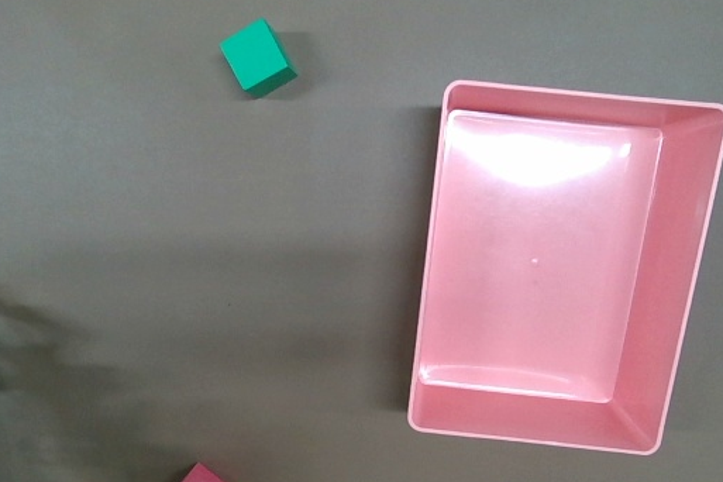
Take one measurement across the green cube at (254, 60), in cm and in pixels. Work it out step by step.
True span ≈ 5.1 cm
Edge pixels: (234, 71), (281, 46)
Span in the image = sqrt((281 - 234)^2 + (71 - 46)^2) = 53 px
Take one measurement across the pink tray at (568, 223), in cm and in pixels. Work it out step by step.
True span ≈ 25.5 cm
Edge pixels: (428, 251), (694, 281)
Span in the image = sqrt((694 - 428)^2 + (281 - 251)^2) = 268 px
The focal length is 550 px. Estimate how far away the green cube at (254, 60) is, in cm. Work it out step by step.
Distance = focal length * true span / span in the image = 550 * 5.1 / 53 = 52.9 cm
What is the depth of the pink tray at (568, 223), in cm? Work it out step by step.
Distance = focal length * true span / span in the image = 550 * 25.5 / 268 = 52.3 cm
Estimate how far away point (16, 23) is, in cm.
55.9
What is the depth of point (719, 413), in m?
0.609
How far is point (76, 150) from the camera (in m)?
0.585
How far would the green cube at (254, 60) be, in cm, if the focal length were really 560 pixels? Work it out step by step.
Distance = focal length * true span / span in the image = 560 * 5.1 / 53 = 53.9 cm
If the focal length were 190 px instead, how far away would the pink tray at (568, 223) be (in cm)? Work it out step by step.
Distance = focal length * true span / span in the image = 190 * 25.5 / 268 = 18.1 cm
